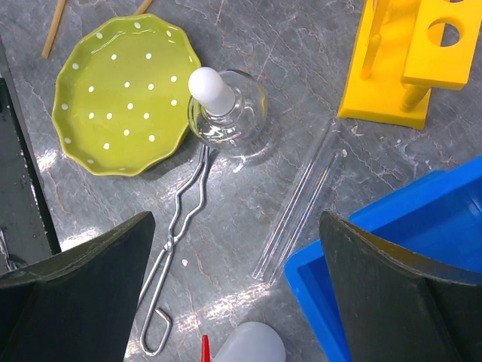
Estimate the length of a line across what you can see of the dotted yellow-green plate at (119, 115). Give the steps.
Physical span ≈ 19.0 cm
Edge pixels: (108, 174), (139, 16)
Apparent span = √((139 − 108)² + (174 − 16)²) = 161 px
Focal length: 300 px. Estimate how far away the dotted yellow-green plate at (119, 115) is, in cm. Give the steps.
Depth = focal length × physical span ÷ apparent span = 300 × 19.0 ÷ 161 = 35.4 cm
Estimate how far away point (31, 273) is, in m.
0.08
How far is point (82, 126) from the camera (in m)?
0.36
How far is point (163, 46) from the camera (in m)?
0.35
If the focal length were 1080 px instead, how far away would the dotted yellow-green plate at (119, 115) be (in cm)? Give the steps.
Depth = focal length × physical span ÷ apparent span = 1080 × 19.0 ÷ 161 = 127.5 cm
